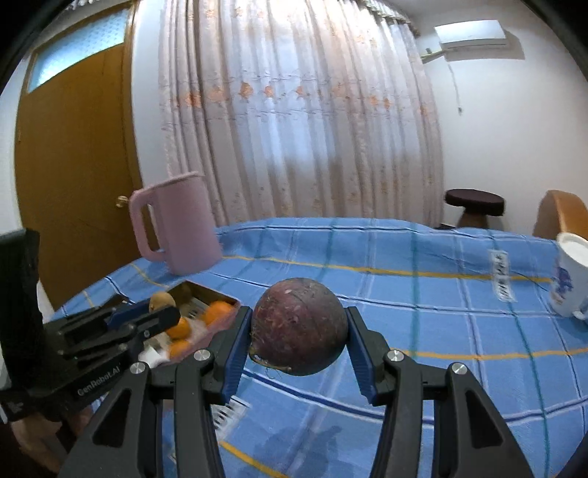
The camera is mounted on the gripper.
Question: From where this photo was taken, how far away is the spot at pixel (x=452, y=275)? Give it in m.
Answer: 0.290 m

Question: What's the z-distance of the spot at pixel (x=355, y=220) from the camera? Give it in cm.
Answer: 42.1 cm

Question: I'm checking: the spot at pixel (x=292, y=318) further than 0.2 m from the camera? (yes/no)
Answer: no

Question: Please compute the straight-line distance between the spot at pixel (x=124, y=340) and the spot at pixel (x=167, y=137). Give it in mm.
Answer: 1014 mm

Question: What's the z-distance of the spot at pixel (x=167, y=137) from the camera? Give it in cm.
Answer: 79.6 cm

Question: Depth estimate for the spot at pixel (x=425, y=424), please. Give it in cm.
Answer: 12.1 cm

